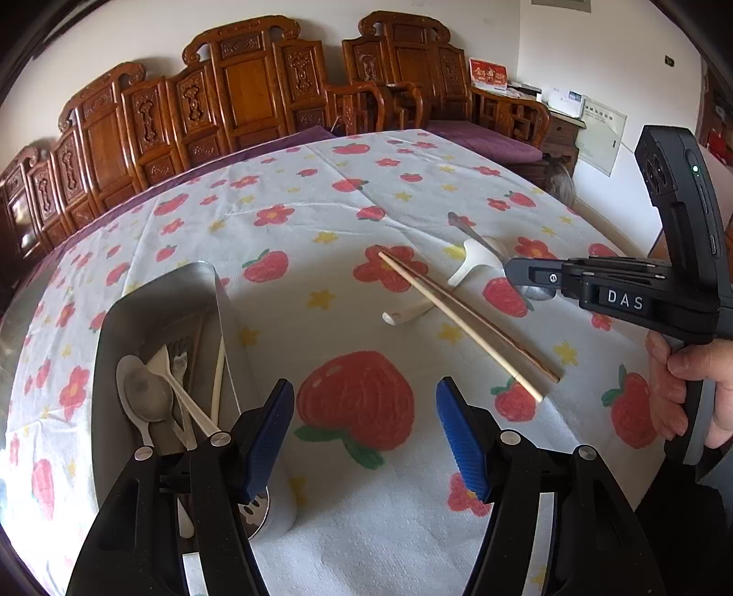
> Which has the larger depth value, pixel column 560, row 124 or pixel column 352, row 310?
pixel column 560, row 124
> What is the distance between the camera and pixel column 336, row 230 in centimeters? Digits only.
31.0
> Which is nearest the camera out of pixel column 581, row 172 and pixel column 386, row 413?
pixel column 386, row 413
